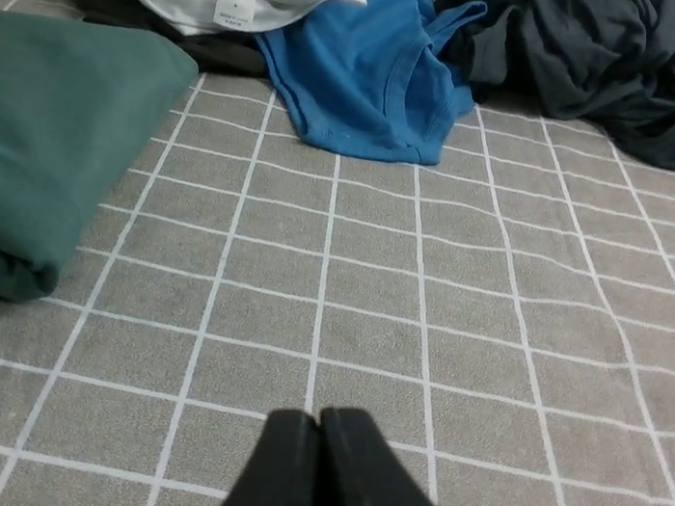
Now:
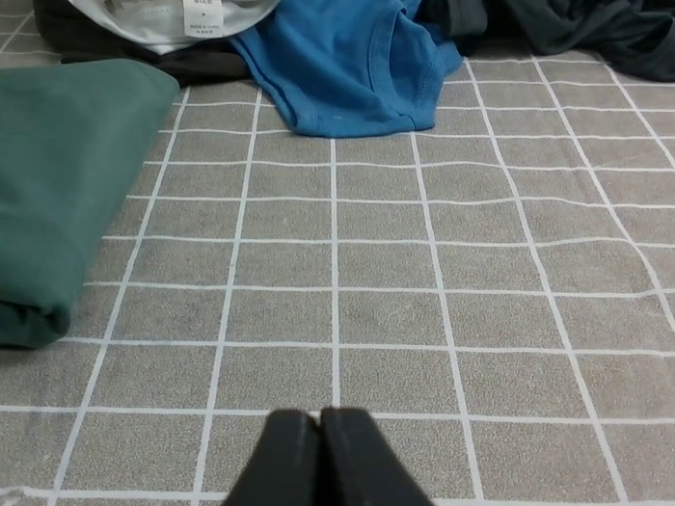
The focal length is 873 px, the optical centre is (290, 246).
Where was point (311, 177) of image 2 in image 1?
[312, 188]
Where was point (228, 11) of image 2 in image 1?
[260, 7]
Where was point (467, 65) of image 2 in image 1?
[477, 111]
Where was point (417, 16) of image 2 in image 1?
[440, 54]
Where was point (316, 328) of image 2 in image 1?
[297, 337]
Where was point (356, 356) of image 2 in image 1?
[332, 372]
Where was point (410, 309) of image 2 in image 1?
[391, 337]
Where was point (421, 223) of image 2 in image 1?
[413, 255]
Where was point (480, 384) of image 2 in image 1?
[450, 422]
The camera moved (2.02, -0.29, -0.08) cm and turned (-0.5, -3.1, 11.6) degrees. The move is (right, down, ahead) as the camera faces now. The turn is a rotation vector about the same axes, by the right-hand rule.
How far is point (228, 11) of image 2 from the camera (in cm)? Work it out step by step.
In image 1: (260, 7)
Lens distortion: small
Without the rotation = (260, 7) rotated by (0.5, 3.1, -11.6) degrees = (259, 5)
Shift in x = 259 − 228 = 31 px
Pixels from centre = 259 − 290 = -31 px
Depth = (focal length × move right − pixels from centre × move ahead) / shift = (873 × 2.02 − (-31) × (-0.08)) / 31 = (1763.46 − 2.48) / 31 = 1760.98 / 31 = 56.8 cm
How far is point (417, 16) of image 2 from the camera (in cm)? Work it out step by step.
In image 1: (440, 54)
Lens distortion: small
Without the rotation = (440, 54) rotated by (0.5, 3.1, -11.6) degrees = (446, 13)
Shift in x = 446 − 417 = 29 px
Pixels from centre = 446 − 290 = 156 px
Depth = (focal length × move right − pixels from centre × move ahead) / shift = (873 × 2.02 − 156 × (-0.08)) / 29 = (1763.46 − (-12.48)) / 29 = 1775.94 / 29 = 61.2 cm
